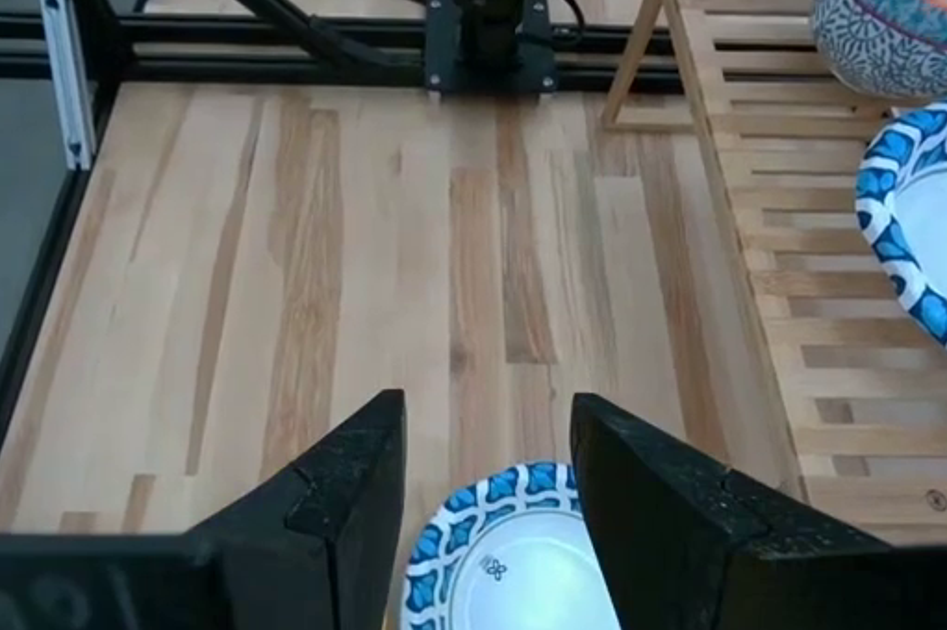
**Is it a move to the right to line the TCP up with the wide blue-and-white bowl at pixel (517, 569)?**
yes

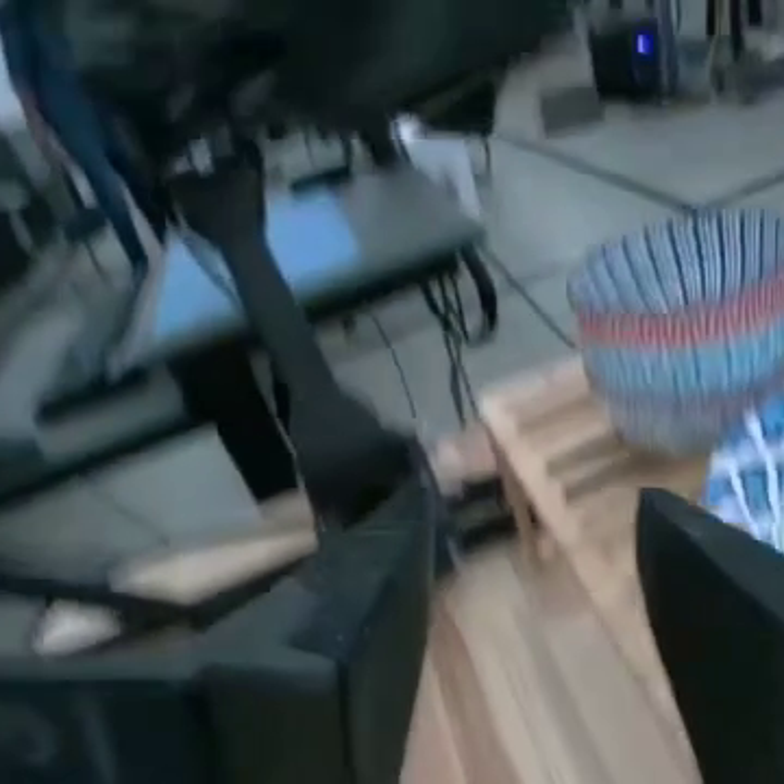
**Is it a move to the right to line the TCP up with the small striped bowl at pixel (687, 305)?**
yes

